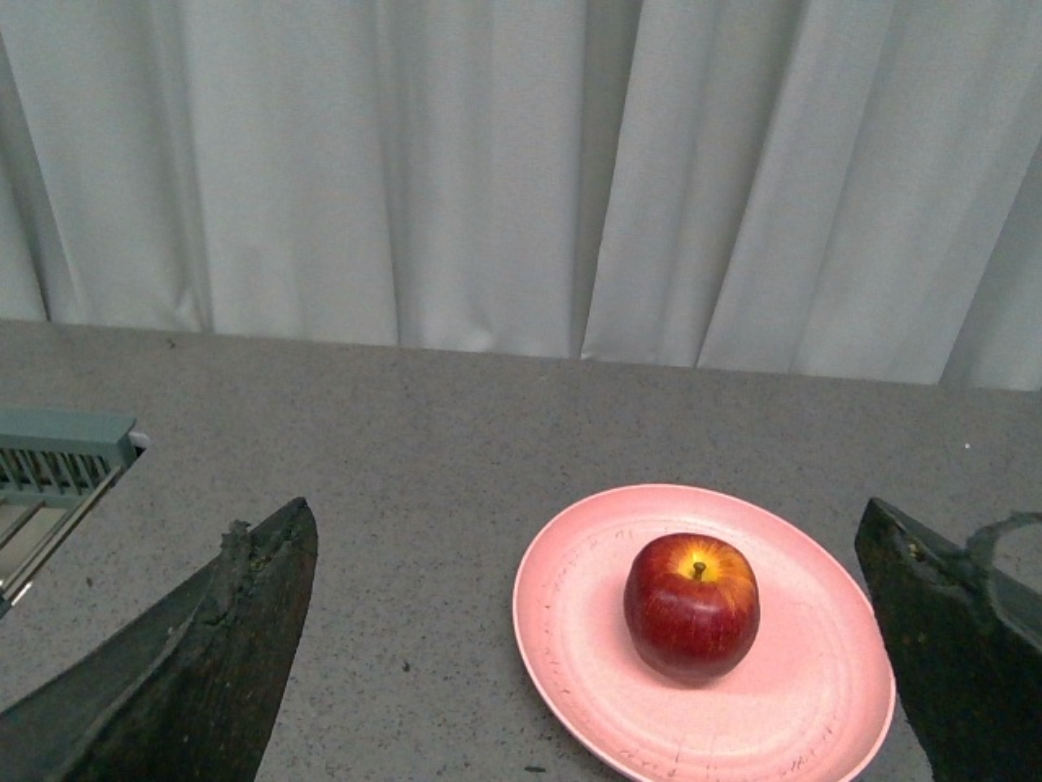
Q1. how far is the grey ribbed fixture at pixel (49,479) from the apple at pixel (692,608) in real life
Reply in plain English.
A1. The distance from the apple to the grey ribbed fixture is 56.6 cm.

Q2. For a two-finger grasp, how wide is the apple? Reply in plain English.
A2. Edge to edge, the apple spans 7.5 cm.

Q3. Which sits closer to the camera, the apple or the grey ribbed fixture, in this frame? Reply in plain English.
A3. Between the grey ribbed fixture and the apple, the nearer to the camera turns out to be the apple.

